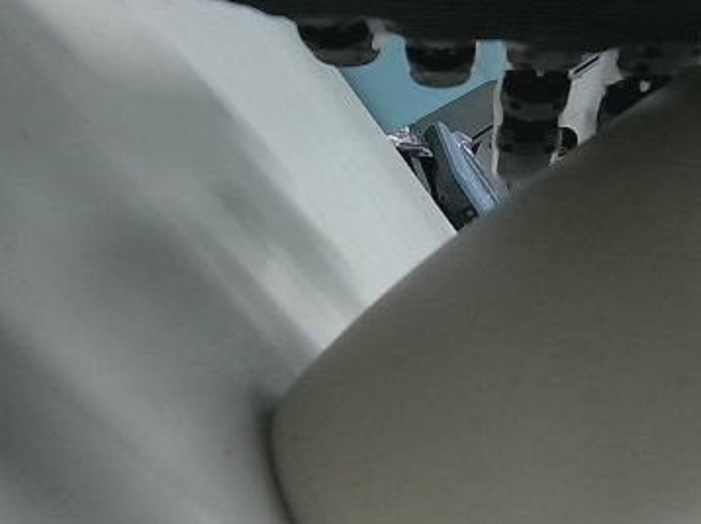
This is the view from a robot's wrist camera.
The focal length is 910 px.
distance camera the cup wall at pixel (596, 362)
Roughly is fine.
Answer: 12 centimeters
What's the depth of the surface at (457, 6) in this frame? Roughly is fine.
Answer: 9 centimeters
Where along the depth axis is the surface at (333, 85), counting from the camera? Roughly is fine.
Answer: 49 centimeters
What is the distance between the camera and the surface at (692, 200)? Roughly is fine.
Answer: 12 centimeters
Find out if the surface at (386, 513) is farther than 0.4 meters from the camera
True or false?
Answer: False
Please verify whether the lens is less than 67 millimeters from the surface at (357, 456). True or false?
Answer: False
